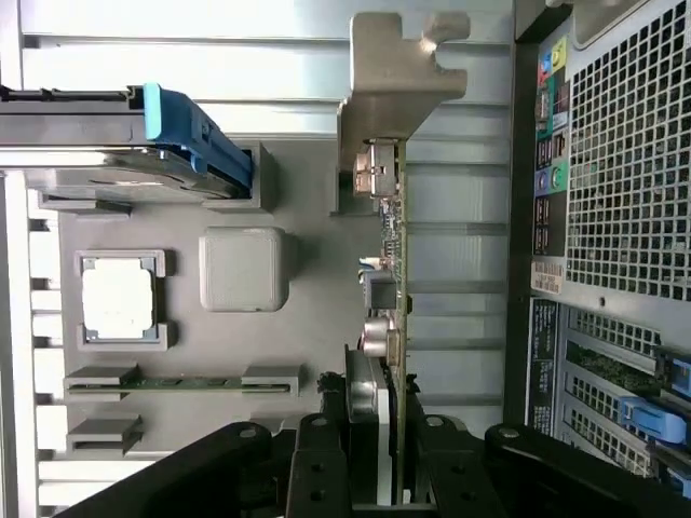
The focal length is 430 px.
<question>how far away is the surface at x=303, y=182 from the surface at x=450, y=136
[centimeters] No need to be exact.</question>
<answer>10</answer>
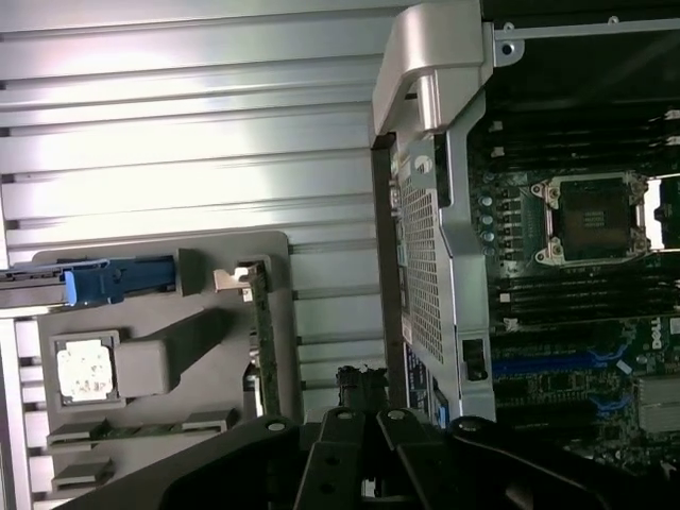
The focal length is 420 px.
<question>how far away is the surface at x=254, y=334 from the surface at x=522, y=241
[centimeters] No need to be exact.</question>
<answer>23</answer>
